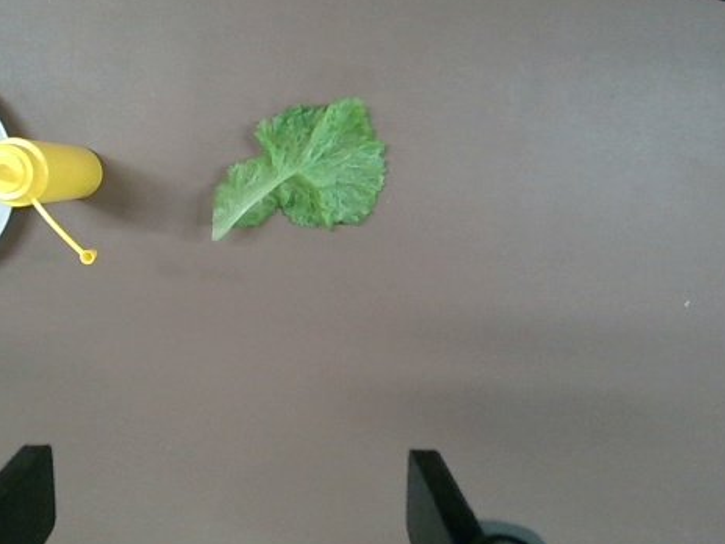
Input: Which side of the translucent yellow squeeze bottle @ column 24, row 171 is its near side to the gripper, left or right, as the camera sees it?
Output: right
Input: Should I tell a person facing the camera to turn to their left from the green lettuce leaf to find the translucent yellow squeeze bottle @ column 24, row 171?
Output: no
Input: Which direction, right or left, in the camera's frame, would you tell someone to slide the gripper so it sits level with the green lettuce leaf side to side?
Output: right
